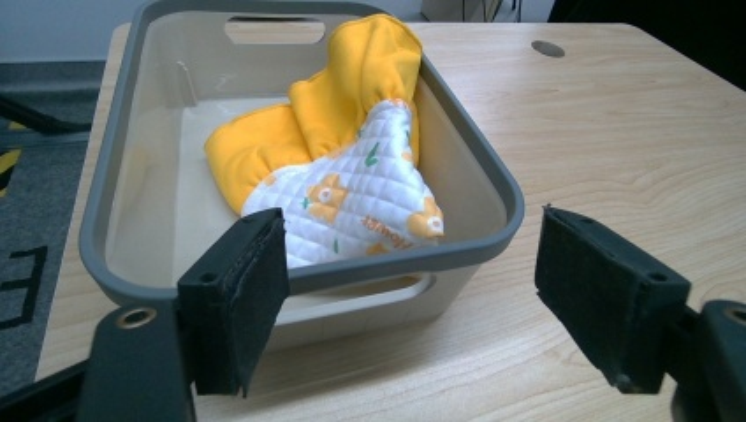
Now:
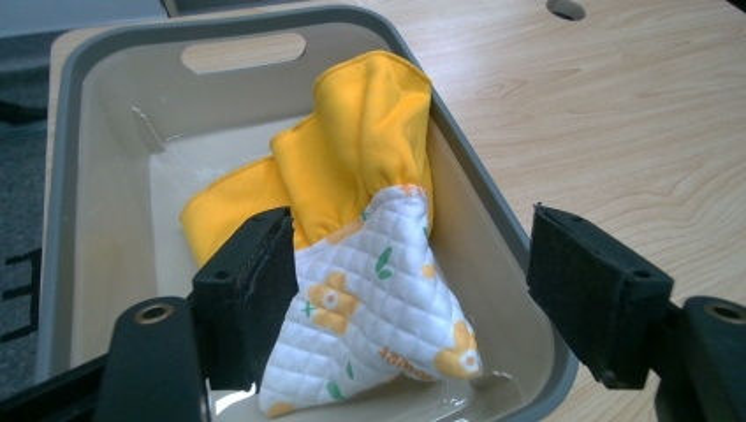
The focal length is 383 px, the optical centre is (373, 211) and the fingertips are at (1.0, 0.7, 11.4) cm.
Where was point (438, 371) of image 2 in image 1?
[410, 233]
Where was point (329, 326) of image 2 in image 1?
[322, 216]
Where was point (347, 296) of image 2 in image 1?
[339, 191]
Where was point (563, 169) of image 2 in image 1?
[538, 156]
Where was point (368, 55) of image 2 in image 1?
[373, 17]
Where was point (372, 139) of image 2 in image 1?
[371, 68]
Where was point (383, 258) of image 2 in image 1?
[372, 152]
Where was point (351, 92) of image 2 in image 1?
[357, 41]
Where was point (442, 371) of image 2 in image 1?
[413, 232]
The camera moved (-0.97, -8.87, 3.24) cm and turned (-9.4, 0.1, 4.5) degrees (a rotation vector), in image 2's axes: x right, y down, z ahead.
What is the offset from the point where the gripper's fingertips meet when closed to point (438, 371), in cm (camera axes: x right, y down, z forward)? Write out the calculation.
In image 1: (410, 233)
Lens distortion: small
With the camera's turn undone = (410, 233) rotated by (9.4, -0.1, -4.5) degrees = (409, 167)
Disparity in y = 167 - 371 = -204 px
Pixels from centre = 167 - 211 = -44 px
Depth = (focal length × move down - pixels from centre × move ahead) / disparity = (383 × (-8.87) - (-44) × 3.24) / (-204) = (-3397.21 - (-142.56)) / (-204) = -3254.65 / (-204) = 16.0 cm
Right of the camera = (x - centre x) × depth / focal length = (438 - 373) × 16.0 / 383 = 2.7 cm
Down from the camera = (y - centre y) × depth / focal length = (371 - 211) × 16.0 / 383 = 6.7 cm
Offset = (right, down, depth) - fingertips = (2.7, 6.7, 16.0) - (1.0, 0.7, 11.4) = (1.7, 6.0, 4.6) cm
Between the fingers? no
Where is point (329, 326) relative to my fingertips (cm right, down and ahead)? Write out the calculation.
In image 1: (322, 216)
Lens distortion: small
With the camera's turn undone = (322, 216) rotated by (9.4, -0.1, -4.5) degrees = (319, 157)
Disparity in y = 157 - 326 = -169 px
Pixels from centre = 157 - 211 = -54 px
Depth = (focal length × move down - pixels from centre × move ahead) / disparity = (383 × (-8.87) - (-54) × 3.24) / (-169) = (-3397.21 - (-174.96)) / (-169) = -3222.25 / (-169) = 19.1 cm
Right of the camera = (x - centre x) × depth / focal length = (329 - 373) × 19.1 / 383 = -2.2 cm
Down from the camera = (y - centre y) × depth / focal length = (326 - 211) × 19.1 / 383 = 5.7 cm
Offset = (right, down, depth) - fingertips = (-2.2, 5.7, 19.1) - (1.0, 0.7, 11.4) = (-3.2, 5.0, 7.7) cm
Between the fingers? no
